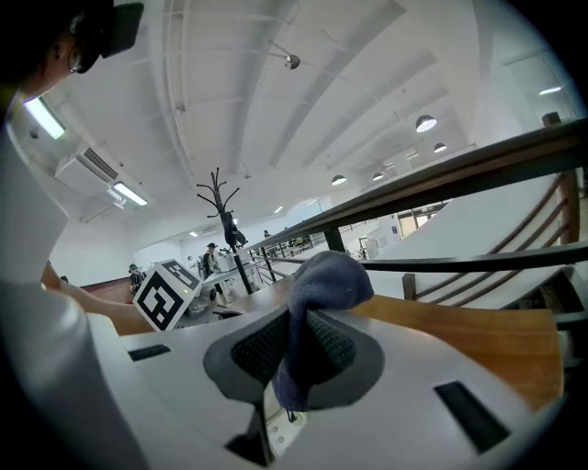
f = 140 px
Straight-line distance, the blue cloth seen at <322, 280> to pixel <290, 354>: 7 cm.
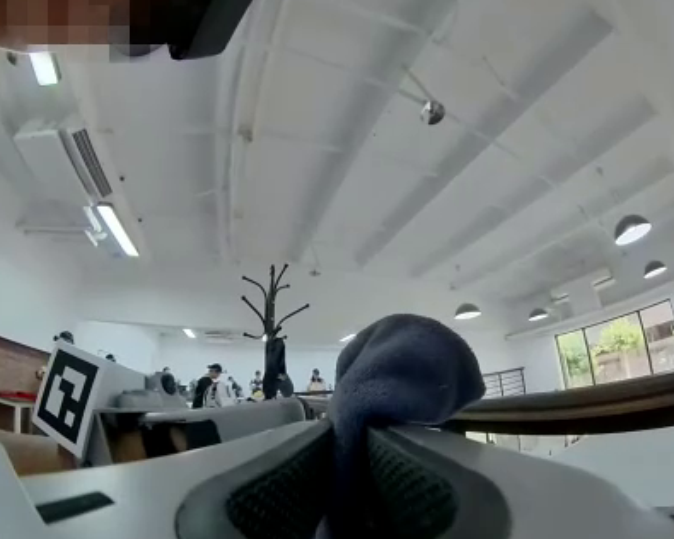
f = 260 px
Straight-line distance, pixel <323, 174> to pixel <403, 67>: 190 cm.
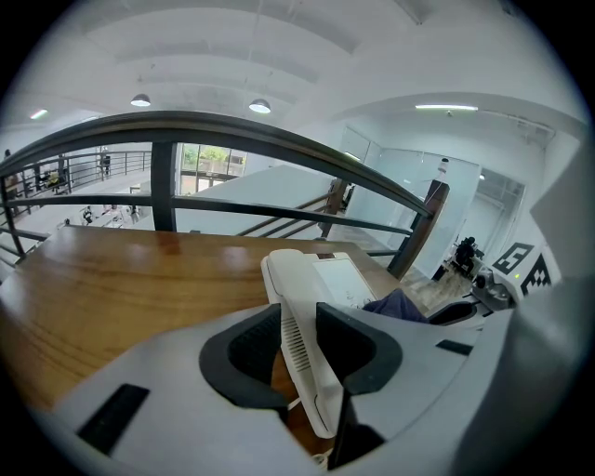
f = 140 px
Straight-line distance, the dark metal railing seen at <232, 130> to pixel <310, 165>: 23 cm.
